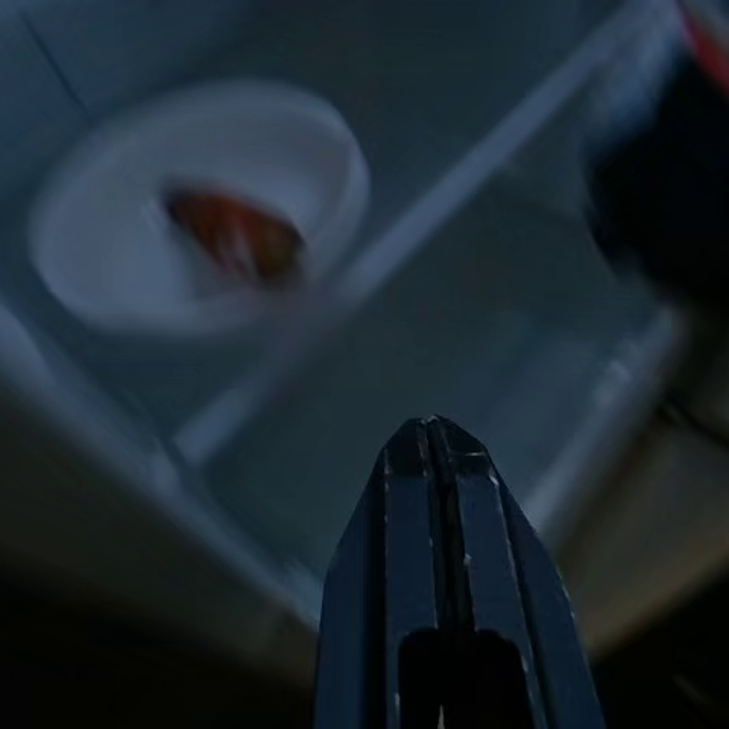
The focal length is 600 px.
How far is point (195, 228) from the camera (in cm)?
26.6
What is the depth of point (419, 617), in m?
0.07
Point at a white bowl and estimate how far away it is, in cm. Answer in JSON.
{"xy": [114, 236], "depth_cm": 28.0}
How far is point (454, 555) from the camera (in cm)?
7.3
